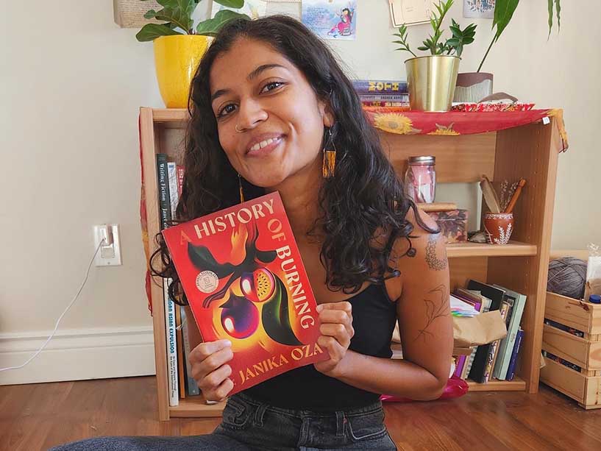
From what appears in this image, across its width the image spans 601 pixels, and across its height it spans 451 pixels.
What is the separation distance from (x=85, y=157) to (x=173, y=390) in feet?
2.73

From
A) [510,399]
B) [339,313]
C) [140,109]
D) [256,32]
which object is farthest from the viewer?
[510,399]

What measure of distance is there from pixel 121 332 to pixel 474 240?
4.24 ft

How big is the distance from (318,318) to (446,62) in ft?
3.36

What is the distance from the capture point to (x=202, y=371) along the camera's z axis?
0.62 meters

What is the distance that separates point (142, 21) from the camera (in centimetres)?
146

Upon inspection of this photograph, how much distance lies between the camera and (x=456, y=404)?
1.42m

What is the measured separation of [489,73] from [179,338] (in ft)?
4.36

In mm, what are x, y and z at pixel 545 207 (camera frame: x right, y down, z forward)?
(790, -57, 1431)

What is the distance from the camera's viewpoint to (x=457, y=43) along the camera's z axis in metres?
1.40

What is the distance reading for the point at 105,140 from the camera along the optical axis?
1522 mm

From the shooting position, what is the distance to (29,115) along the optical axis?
1.48 metres

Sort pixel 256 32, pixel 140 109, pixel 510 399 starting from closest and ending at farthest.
pixel 256 32, pixel 140 109, pixel 510 399

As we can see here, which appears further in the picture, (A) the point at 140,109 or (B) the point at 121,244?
(B) the point at 121,244

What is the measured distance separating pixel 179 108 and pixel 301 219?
63 centimetres

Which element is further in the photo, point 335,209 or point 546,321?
point 546,321

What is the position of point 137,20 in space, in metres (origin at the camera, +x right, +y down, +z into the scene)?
(-0.54, -0.67, 1.46)

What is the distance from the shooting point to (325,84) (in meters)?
0.77

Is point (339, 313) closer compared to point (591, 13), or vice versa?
point (339, 313)

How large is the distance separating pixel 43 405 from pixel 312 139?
1304mm

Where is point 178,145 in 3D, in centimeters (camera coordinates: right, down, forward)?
(-42, -27, 152)

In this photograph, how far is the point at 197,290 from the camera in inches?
25.2

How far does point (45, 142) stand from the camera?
4.93 feet
